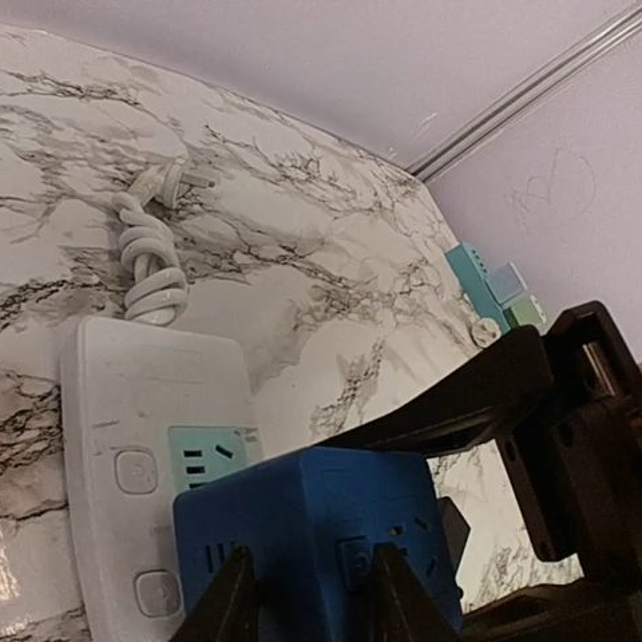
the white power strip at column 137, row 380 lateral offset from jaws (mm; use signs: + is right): -66
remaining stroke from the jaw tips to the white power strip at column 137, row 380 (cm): 7.4
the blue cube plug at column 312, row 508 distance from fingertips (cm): 1.4
